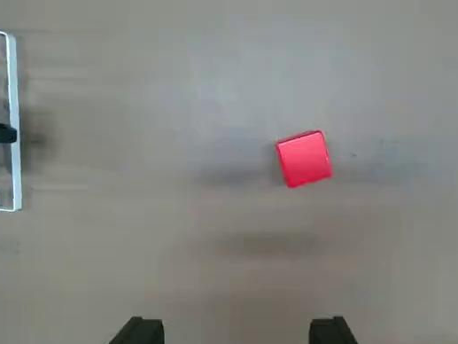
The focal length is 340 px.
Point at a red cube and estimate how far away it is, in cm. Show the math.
Pixel: (304, 154)
Endpoints: (297, 134), (310, 181)
Apparent size = sqrt((310 - 297)^2 + (181 - 134)^2) = 49 px
Physical size ≈ 4.9 cm
Distance from the camera = focal length * physical size / apparent size = 340 * 4.9 / 49 = 34.0 cm
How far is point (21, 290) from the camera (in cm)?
50.6
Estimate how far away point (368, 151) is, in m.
0.46
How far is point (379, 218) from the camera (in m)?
0.48
